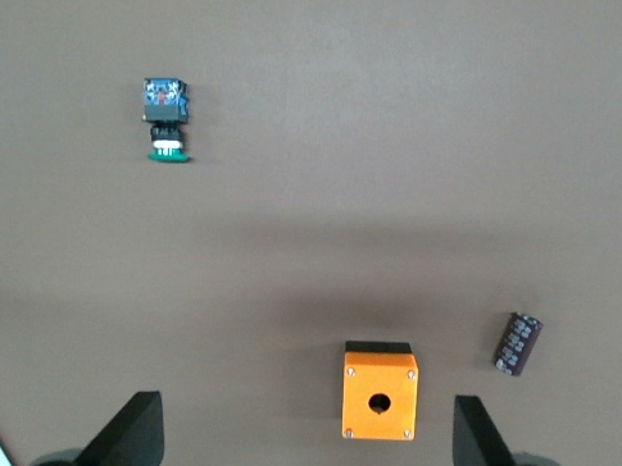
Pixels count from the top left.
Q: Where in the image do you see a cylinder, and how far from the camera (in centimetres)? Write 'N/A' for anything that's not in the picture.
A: (517, 343), 50.6 centimetres
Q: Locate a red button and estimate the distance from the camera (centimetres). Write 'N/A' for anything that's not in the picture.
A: N/A
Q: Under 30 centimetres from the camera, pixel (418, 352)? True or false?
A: False
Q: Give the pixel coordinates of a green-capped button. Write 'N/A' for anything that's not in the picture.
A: (164, 117)
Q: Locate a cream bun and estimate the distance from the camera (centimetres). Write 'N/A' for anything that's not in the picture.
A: N/A
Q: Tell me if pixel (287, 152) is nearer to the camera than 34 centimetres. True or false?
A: False
